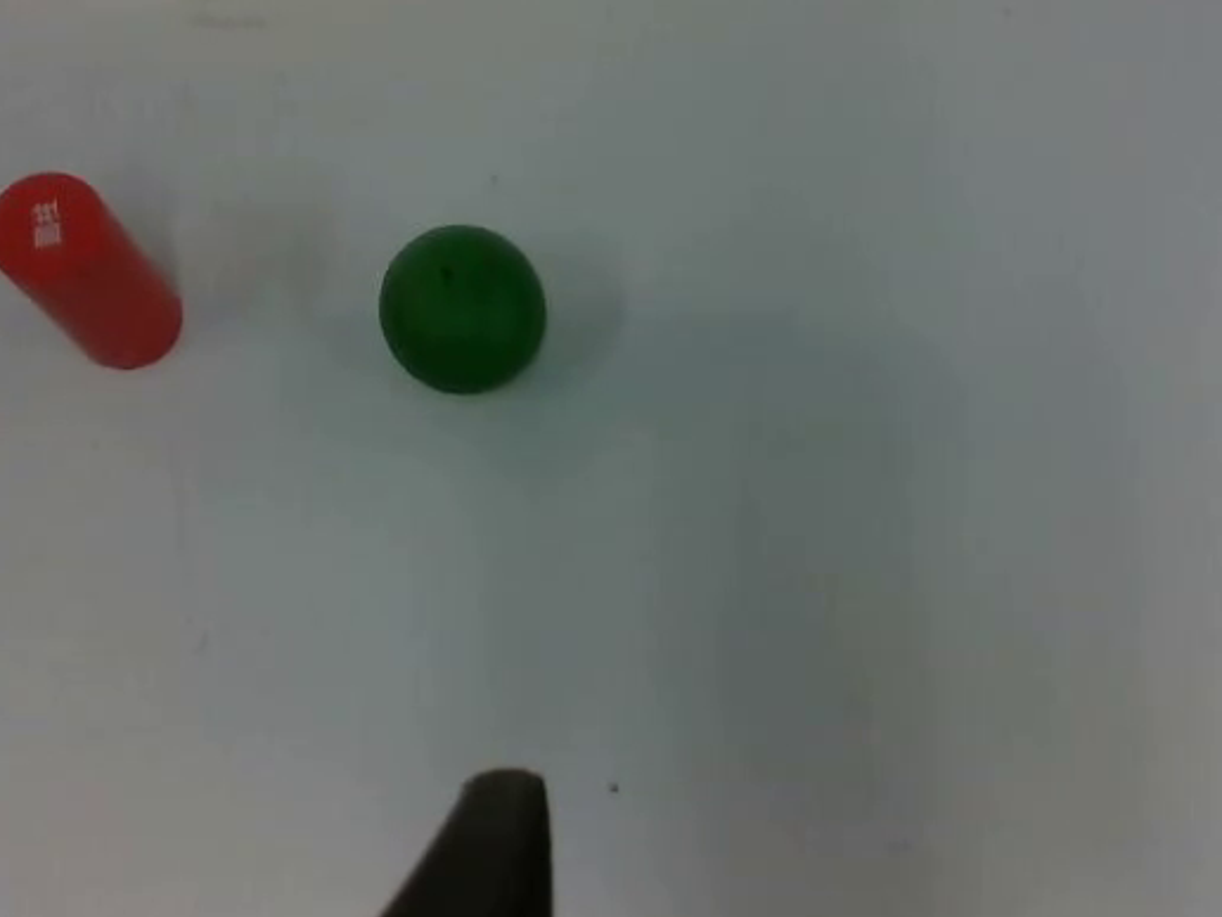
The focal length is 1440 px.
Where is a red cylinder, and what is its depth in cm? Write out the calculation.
Location: (55, 238)
Edges: (44, 312), (125, 232)
Apparent span = √((125 - 44)² + (312 - 232)²) = 114 px
Physical span ≈ 2.9 cm
Depth = focal length × physical span / apparent span = 1440 × 2.9 / 114 = 36.6 cm
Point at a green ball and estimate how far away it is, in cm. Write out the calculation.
Location: (460, 297)
Edges: (403, 250), (522, 369)
Apparent span = √((522 - 403)² + (369 - 250)²) = 168 px
Physical span ≈ 4.3 cm
Depth = focal length × physical span / apparent span = 1440 × 4.3 / 168 = 36.9 cm
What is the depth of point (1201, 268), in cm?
41.4
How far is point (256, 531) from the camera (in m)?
0.387
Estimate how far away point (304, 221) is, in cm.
41.9
